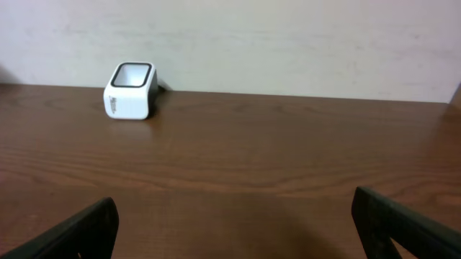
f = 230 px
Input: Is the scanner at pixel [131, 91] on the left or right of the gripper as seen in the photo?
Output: Left
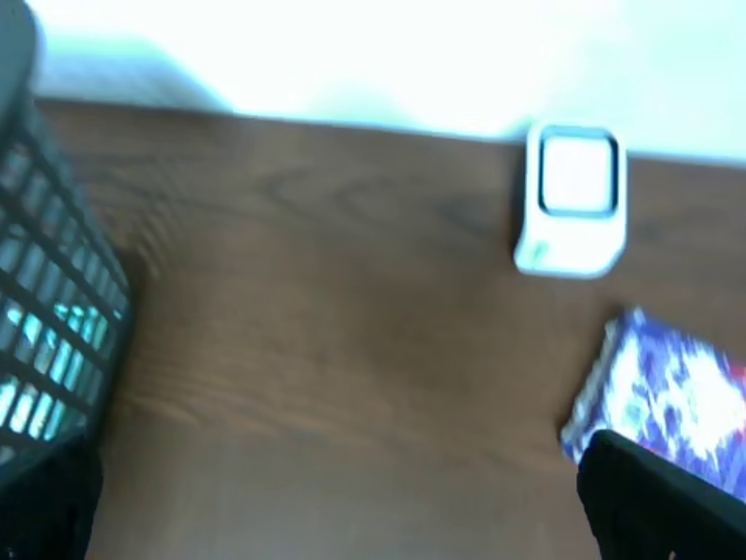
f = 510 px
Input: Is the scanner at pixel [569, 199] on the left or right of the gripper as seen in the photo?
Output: Right
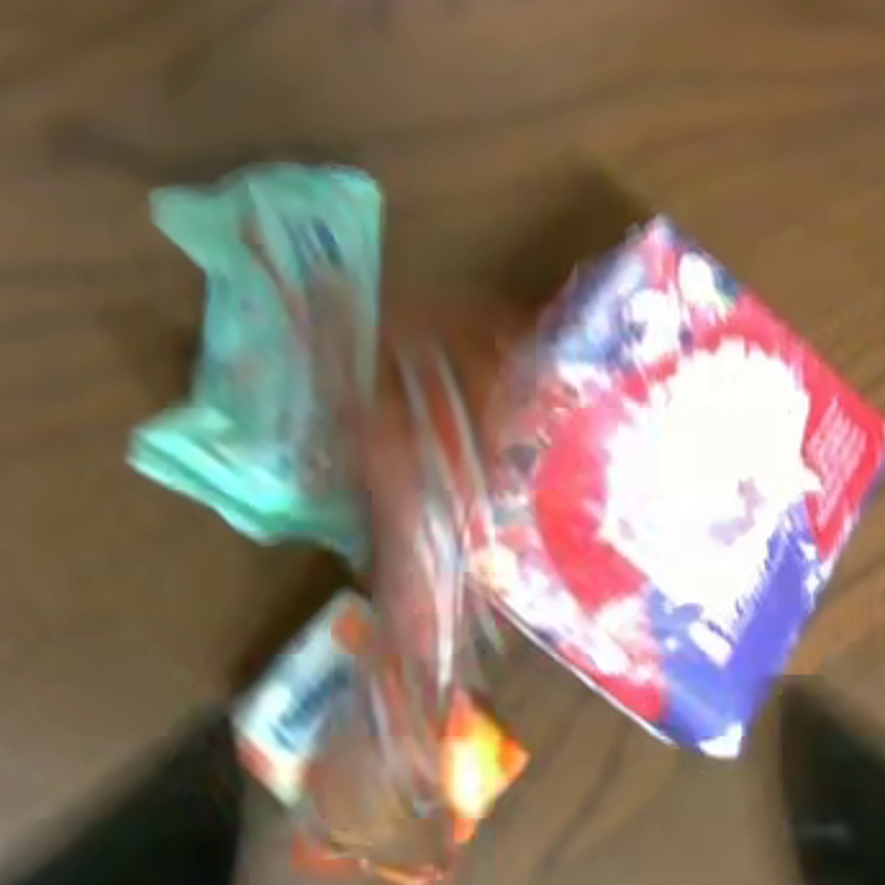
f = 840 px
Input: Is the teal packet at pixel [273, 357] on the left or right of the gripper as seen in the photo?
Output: Left
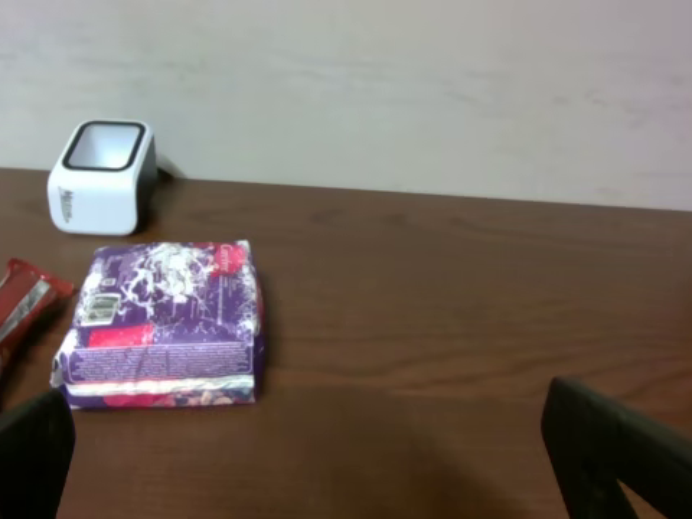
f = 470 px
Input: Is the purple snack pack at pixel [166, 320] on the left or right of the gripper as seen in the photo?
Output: Left
